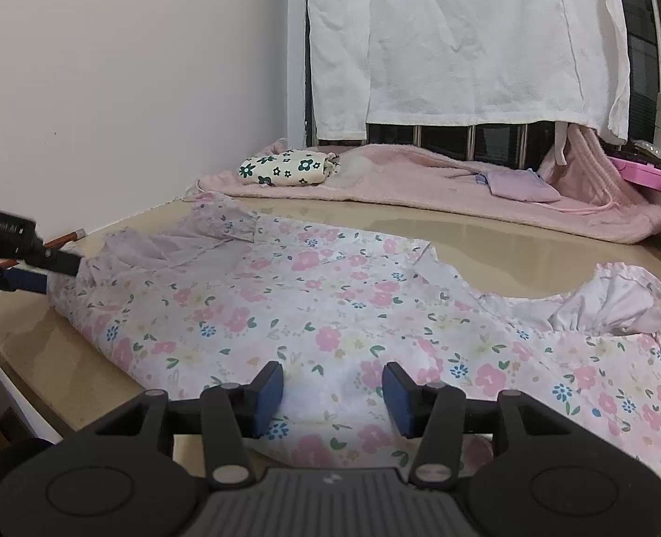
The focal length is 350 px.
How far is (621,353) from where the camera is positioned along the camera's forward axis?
133 millimetres

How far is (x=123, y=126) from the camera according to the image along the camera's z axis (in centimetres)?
46.5

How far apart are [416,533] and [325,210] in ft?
1.563

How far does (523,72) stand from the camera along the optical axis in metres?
0.555

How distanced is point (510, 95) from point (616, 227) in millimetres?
346

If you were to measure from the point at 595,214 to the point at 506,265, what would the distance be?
352 millimetres

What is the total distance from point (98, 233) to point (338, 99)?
567 millimetres

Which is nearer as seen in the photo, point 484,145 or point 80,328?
point 80,328

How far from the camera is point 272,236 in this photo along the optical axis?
0.352 meters

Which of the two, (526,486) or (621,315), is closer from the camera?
(526,486)

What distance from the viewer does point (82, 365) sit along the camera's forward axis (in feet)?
0.573

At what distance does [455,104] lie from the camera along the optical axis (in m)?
0.661

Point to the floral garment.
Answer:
[317, 310]

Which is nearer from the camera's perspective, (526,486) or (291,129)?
(526,486)

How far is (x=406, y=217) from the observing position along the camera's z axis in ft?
1.520

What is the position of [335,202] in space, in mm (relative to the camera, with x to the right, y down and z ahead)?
(8, -103, 539)

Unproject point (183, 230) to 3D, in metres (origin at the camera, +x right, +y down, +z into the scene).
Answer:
(-0.163, -0.044, 0.362)

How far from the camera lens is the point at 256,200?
1.862ft
